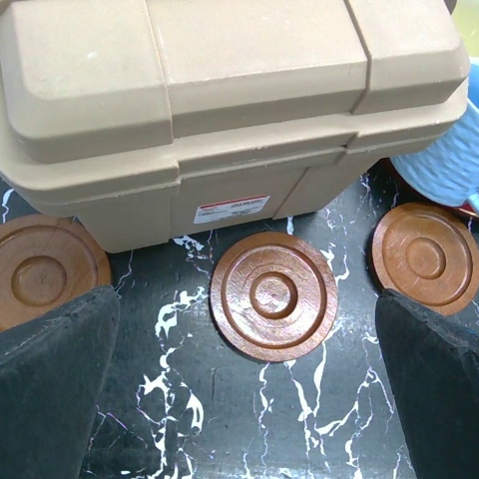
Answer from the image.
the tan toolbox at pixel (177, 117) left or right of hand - left
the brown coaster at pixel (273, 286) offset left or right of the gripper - 2.1 centimetres to the right
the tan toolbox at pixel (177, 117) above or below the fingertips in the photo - above
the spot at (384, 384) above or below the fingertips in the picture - below
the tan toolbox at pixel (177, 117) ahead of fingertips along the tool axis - 7.0 centimetres
